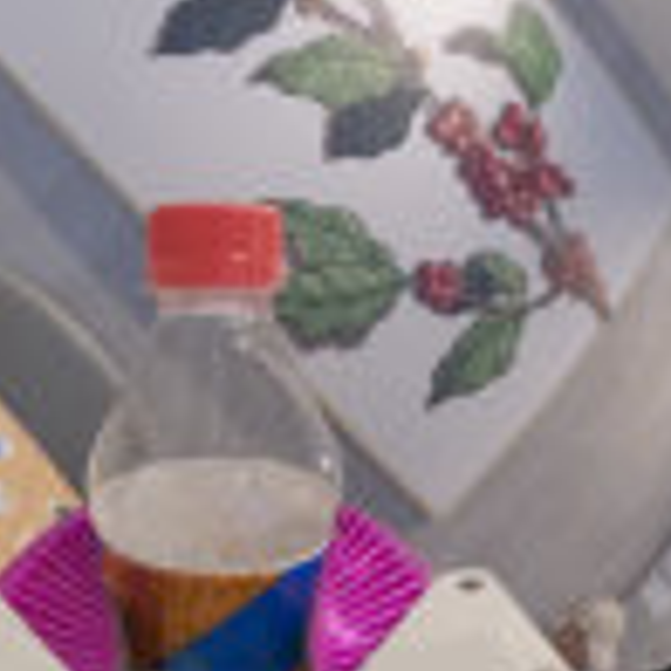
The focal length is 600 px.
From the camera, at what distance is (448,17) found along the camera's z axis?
52.12 inches

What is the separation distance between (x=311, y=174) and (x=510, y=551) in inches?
45.89

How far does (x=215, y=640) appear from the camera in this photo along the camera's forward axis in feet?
0.354

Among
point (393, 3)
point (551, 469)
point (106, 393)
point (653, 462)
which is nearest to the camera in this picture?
point (106, 393)

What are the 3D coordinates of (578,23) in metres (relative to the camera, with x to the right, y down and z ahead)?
(0.749, -0.848, 1.455)

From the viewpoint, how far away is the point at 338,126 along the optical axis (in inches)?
50.43

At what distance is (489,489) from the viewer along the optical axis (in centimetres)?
153.7

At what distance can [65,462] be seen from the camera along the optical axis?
3.228 feet

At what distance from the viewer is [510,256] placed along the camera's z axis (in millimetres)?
1427

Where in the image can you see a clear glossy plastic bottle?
(215, 482)

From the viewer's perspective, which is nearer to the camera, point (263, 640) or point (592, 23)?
point (263, 640)

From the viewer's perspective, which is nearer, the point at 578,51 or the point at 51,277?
the point at 51,277

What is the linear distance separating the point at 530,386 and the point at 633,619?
114.5 cm

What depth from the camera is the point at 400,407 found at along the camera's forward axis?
1395 millimetres

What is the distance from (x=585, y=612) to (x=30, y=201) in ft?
6.453

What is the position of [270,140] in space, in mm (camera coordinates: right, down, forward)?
(-132, -421, 1245)

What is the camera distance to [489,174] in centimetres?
139.0

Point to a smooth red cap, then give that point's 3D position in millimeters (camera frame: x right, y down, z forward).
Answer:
[222, 249], at (-21, -16, 110)

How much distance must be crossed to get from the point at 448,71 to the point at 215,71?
562mm
